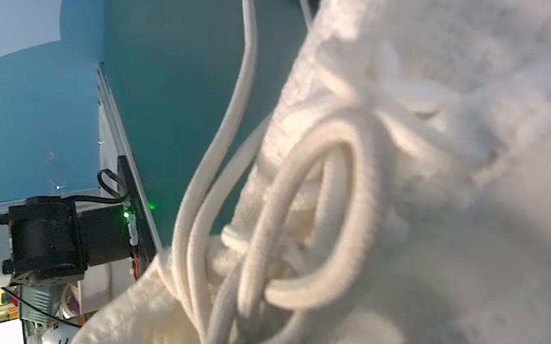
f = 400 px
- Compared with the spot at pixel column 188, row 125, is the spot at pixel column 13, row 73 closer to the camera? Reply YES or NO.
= NO.
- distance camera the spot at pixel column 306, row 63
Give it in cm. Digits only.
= 7.9
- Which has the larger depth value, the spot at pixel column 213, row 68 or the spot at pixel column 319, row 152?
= spot at pixel column 213, row 68
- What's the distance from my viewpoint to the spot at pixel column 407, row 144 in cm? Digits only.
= 6.8
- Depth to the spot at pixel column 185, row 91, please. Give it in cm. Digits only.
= 27.5
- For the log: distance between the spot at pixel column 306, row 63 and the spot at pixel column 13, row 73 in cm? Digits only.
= 67.5
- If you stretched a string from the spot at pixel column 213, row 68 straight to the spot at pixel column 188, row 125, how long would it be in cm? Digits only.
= 6.5
